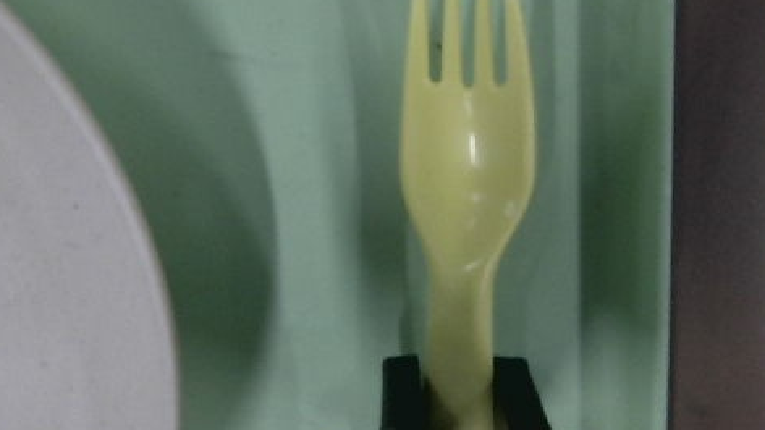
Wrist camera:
How far from the tips of my gripper is the fork seen at <466, 131>, in centimeters? Leave out the unit. 6
